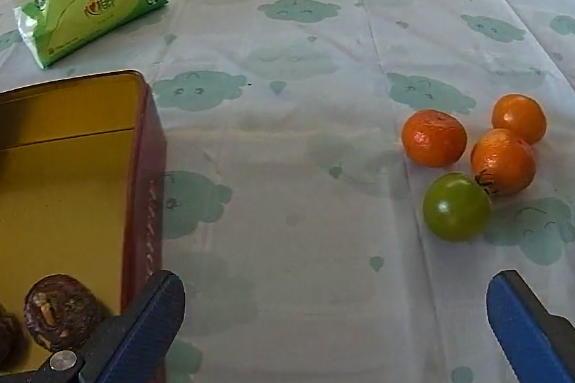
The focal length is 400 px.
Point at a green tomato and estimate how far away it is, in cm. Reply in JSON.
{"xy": [456, 207], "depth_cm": 19.3}
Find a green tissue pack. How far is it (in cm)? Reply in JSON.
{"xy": [63, 20], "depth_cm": 26.5}
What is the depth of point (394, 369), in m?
0.167
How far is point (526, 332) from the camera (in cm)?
8.2
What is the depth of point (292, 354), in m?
0.168
